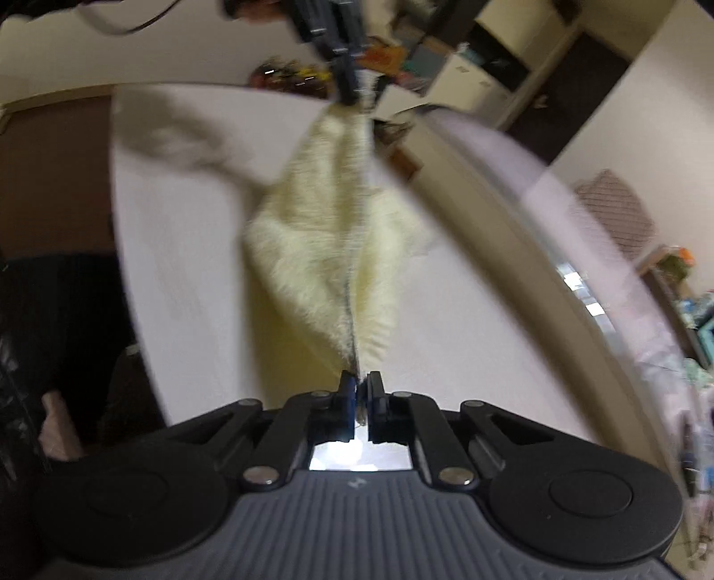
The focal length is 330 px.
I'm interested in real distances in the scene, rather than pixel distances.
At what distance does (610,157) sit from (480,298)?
160.1cm

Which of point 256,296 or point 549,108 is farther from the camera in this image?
point 549,108

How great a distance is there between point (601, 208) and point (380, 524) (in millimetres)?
1744

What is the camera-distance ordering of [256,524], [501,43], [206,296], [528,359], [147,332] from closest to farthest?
[256,524]
[147,332]
[206,296]
[528,359]
[501,43]

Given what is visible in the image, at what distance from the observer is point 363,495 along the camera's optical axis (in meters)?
0.05

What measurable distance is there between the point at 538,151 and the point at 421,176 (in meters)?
3.11

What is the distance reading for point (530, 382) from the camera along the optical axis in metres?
0.33

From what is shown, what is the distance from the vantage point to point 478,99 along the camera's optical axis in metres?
2.48

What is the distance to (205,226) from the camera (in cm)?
25.3

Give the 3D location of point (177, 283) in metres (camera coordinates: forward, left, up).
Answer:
(0.212, 0.130, 0.014)

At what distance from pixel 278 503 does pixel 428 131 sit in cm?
49.3

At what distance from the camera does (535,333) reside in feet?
1.29

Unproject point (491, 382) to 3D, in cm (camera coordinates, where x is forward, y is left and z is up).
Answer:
(30.2, -13.1, -7.9)

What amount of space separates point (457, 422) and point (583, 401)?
0.40 meters

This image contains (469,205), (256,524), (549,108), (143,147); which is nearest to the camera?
(256,524)

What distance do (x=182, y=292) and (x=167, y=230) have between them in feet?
0.21

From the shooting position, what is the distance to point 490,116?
2.75 meters

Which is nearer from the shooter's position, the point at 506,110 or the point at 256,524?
the point at 256,524

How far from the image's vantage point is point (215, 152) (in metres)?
0.32

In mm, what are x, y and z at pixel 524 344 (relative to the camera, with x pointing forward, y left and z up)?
(373, -205, -52)

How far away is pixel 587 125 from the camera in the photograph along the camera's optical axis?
4.146 feet

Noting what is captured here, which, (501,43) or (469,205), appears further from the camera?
(501,43)

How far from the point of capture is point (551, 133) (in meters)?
2.55
